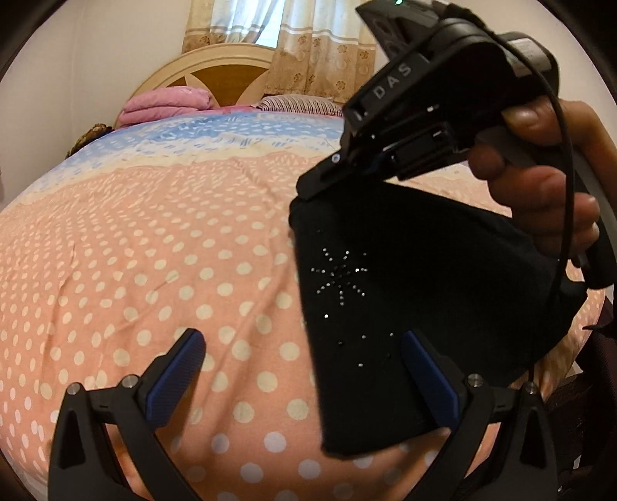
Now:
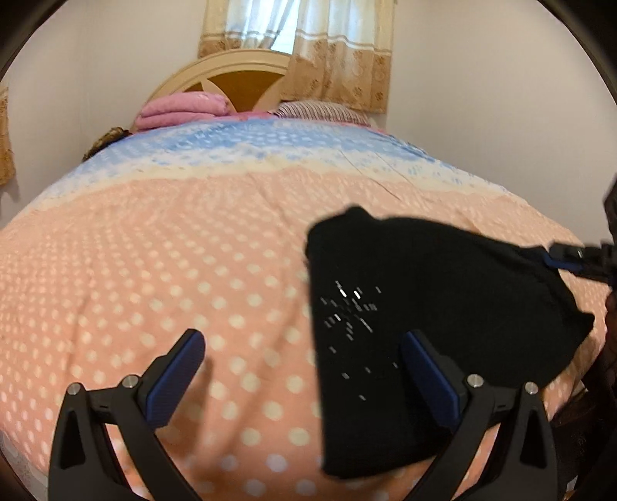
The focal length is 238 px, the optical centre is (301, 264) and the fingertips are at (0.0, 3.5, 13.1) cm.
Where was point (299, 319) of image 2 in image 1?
[290, 283]
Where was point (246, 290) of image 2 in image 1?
[235, 259]
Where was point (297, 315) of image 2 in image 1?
[287, 280]
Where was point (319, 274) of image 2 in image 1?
[305, 241]
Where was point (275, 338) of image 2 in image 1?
[266, 304]
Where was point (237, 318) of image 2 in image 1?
[225, 287]
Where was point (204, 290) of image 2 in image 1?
[191, 262]
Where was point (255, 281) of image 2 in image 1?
[243, 251]
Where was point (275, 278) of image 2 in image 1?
[264, 247]
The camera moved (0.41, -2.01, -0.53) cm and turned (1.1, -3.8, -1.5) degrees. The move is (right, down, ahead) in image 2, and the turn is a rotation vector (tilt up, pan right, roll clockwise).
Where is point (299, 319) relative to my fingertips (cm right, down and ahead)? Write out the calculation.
In image 1: (290, 283)
Lens distortion: small
Without the rotation = (290, 283) rotated by (-1.1, 3.8, 1.5) degrees = (305, 287)
Parallax in y = 287 - 319 = -32 px
Pixels from centre = 287 - 264 = 23 px
Depth = (focal length * move down - pixels from centre * move ahead) / parallax = (238 * (-2.01) - 23 * (-0.53)) / (-32) = (-478.38 - (-12.19)) / (-32) = -466.19 / (-32) = 14.6 cm
Right of the camera = (x - centre x) * depth / focal length = (299 - 301) * 14.6 / 238 = -0.1 cm
Down from the camera = (y - centre y) * depth / focal length = (319 - 264) * 14.6 / 238 = 3.4 cm
Offset = (right, down, depth) - fingertips = (-0.1, 3.4, 14.6) - (0.0, 3.5, 13.1) = (-0.1, -0.1, 1.5) cm
Between the fingers? no
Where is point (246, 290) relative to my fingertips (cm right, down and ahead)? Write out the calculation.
In image 1: (235, 259)
Lens distortion: small
Without the rotation = (235, 259) rotated by (-1.1, 3.8, 1.5) degrees = (252, 262)
Parallax in y = 262 - 290 = -28 px
Pixels from centre = 262 - 264 = -2 px
Depth = (focal length * move down - pixels from centre * move ahead) / parallax = (238 * (-2.01) - (-2) * (-0.53)) / (-28) = (-478.38 - 1.06) / (-28) = -479.44 / (-28) = 17.1 cm
Right of the camera = (x - centre x) * depth / focal length = (246 - 301) * 17.1 / 238 = -4.0 cm
Down from the camera = (y - centre y) * depth / focal length = (290 - 264) * 17.1 / 238 = 1.9 cm
Offset = (right, down, depth) - fingertips = (-4.0, 1.9, 17.1) - (0.0, 3.5, 13.1) = (-4.0, -1.6, 4.0) cm
Between the fingers? no
